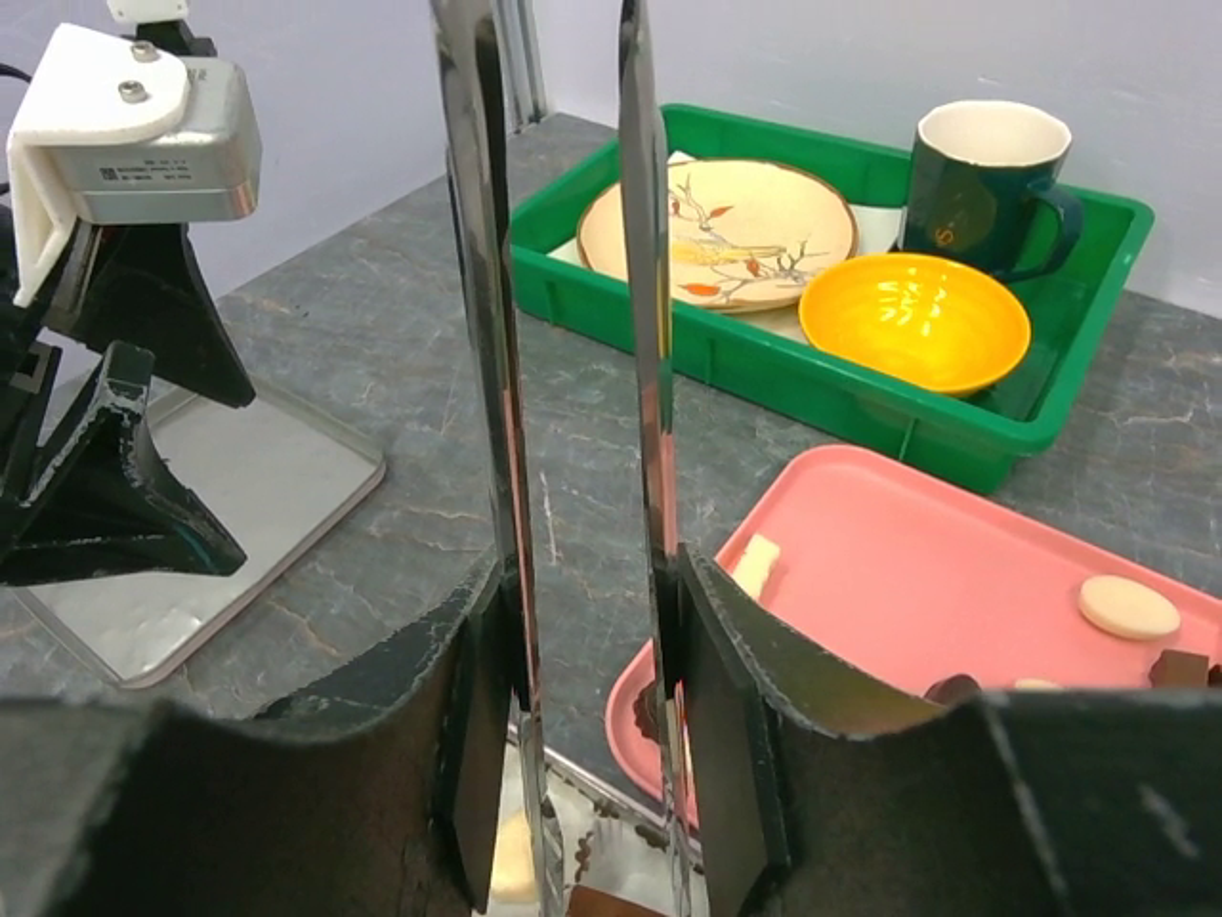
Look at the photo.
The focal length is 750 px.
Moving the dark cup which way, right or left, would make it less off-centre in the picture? left
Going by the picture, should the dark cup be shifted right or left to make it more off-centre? right
